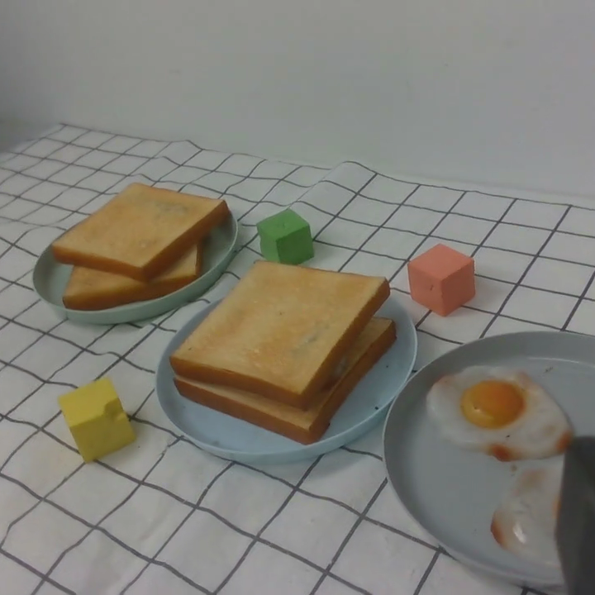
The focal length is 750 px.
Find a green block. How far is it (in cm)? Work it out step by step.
Pixel: (284, 230)
Edges: (260, 242), (311, 233)
Span in the image = √((311 − 260)² + (242 − 233)²) = 52 px
Actual span ≈ 4.4 cm
Distance from the camera = focal length × actual span / span in the image = 750 × 4.4 / 52 = 63.5 cm
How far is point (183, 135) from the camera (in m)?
0.896
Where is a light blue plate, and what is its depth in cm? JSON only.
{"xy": [229, 436], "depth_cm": 50.4}
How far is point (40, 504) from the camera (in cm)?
48.8
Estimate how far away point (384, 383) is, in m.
0.517
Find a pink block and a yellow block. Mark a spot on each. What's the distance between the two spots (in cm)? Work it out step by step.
Pink block: at (442, 282), depth ≈ 54.8 cm
Yellow block: at (92, 411), depth ≈ 49.9 cm
Offset in the image plane ≈ 25.6 cm
Depth offset = 54.8 − 49.9 = 4.9 cm
Straight-line distance = √(offset in the image plane² + depth offset²) = √(25.6² + 4.9²) = 26.1 cm
